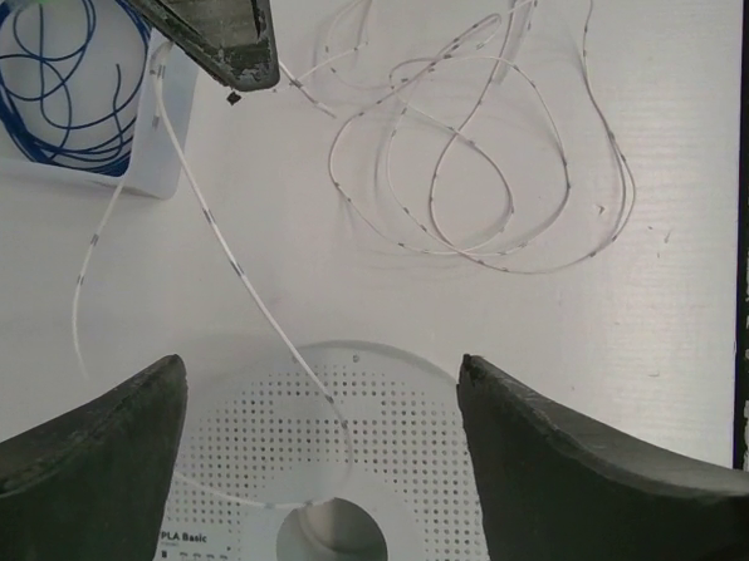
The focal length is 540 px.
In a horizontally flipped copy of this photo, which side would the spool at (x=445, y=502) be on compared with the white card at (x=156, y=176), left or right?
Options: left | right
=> left
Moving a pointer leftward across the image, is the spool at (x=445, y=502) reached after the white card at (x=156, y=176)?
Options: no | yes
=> no
